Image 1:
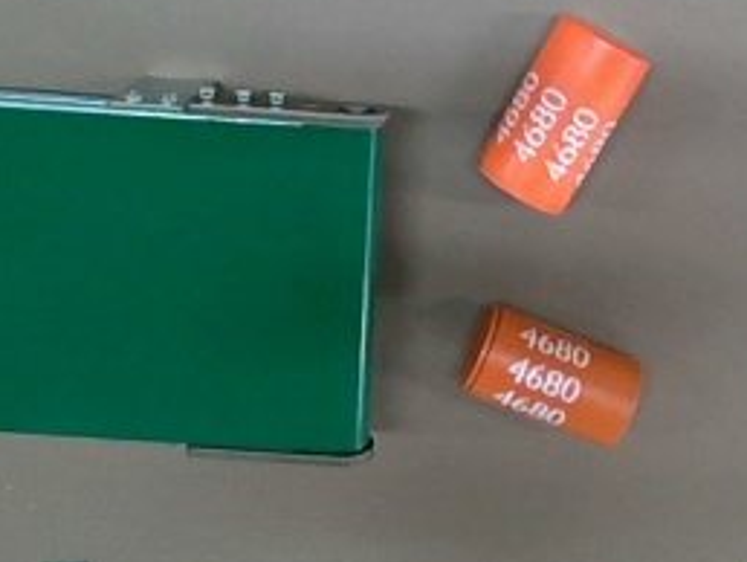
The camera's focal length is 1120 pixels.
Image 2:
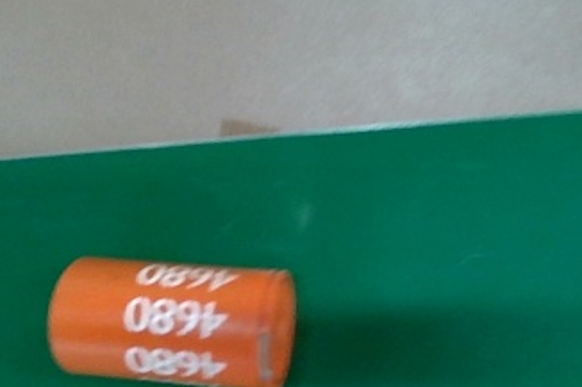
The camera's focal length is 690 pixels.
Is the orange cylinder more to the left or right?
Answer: left
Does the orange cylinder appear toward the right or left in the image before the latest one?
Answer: right
